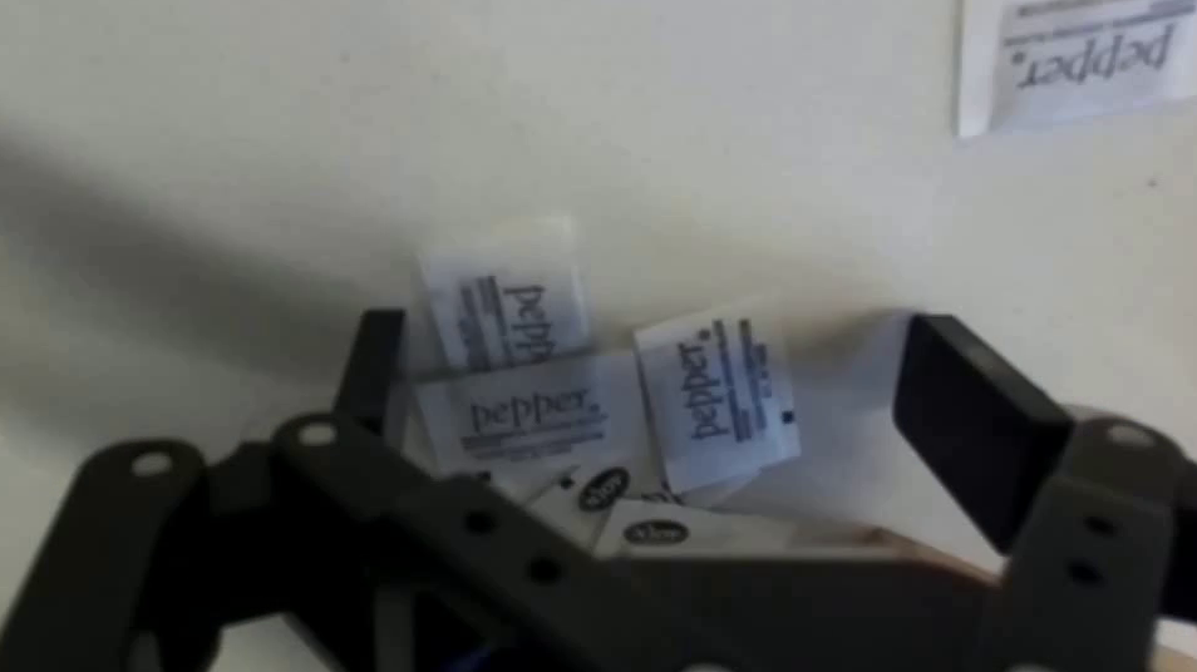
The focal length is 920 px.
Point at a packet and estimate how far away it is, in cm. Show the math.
Position in the image: (501, 278)
Opposite edges: (431, 313), (580, 282)
Size in the image = sqrt((580 - 431)^2 + (313 - 282)^2) = 152 px
Physical size: about 2.6 cm
Depth = focal length * physical size / size in the image = 920 * 2.6 / 152 = 15.7 cm
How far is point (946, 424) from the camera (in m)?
0.144
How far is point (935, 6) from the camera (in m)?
0.133
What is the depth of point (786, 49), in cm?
13.6
